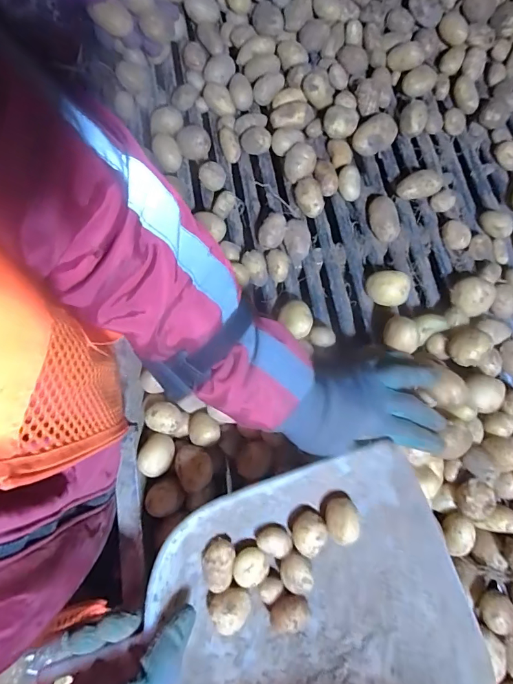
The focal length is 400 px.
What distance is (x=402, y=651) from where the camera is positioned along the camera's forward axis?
13.29 inches

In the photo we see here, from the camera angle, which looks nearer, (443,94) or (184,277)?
(184,277)

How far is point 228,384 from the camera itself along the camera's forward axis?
1.131ft

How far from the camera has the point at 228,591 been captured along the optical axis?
37.8 centimetres

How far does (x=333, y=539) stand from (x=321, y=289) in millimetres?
298

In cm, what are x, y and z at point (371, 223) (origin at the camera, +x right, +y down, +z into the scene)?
(15.9, -16.5, 52.6)

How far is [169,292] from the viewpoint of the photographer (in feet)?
0.979

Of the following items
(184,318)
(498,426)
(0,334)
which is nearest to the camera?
(0,334)

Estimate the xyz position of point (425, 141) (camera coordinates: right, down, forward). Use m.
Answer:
(0.260, -0.310, 0.572)

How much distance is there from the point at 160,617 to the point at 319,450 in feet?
0.593

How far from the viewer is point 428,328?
0.479 meters

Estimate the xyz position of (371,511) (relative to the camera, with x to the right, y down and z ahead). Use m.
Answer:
(0.107, 0.152, 0.379)

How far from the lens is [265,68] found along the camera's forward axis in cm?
57.8

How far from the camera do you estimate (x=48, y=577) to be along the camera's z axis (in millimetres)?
271

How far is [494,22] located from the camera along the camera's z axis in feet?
1.830

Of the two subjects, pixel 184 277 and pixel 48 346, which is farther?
pixel 184 277

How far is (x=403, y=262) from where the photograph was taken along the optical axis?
0.544 meters

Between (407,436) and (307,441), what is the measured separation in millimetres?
99

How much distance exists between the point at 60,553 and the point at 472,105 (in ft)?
2.367

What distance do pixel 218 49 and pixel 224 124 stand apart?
0.465 feet

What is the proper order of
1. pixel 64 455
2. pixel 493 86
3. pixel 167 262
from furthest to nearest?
pixel 493 86 > pixel 167 262 > pixel 64 455

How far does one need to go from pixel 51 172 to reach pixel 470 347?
43.0 centimetres
